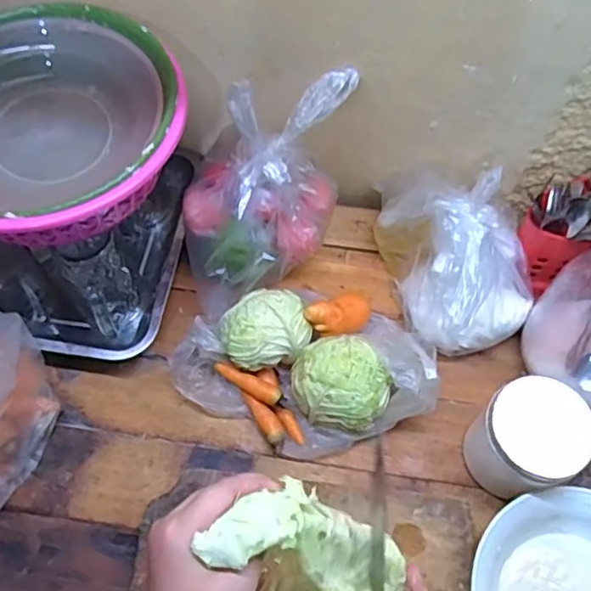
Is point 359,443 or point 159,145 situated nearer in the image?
point 159,145

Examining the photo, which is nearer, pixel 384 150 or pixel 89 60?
pixel 89 60

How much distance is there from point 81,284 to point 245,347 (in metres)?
0.171

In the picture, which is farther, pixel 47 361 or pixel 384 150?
pixel 384 150

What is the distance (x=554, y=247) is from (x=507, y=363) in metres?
0.131

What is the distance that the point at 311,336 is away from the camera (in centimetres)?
61.1

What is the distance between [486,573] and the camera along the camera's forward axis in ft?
1.647

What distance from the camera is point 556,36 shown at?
21.07 inches

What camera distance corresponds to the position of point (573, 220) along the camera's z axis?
585 millimetres

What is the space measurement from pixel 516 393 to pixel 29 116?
52.1 centimetres

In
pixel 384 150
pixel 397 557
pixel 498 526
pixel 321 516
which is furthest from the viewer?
pixel 384 150

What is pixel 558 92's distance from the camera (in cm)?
58.5

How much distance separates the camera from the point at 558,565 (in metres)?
0.537

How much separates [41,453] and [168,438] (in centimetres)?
12.2

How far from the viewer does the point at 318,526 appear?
38.8 cm

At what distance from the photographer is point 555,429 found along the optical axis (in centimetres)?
51.5

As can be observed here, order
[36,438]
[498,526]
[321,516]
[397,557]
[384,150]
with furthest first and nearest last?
[384,150] → [36,438] → [498,526] → [397,557] → [321,516]

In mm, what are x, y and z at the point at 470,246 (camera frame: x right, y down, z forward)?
(161, -45, 556)

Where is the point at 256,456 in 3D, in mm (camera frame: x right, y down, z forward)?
(-39, 160, 602)

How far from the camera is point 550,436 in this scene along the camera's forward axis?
0.513m

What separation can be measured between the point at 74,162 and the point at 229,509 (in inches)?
14.33

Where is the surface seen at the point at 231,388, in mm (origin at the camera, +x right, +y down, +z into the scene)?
(-65, 94, 613)

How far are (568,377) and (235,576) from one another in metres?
0.396
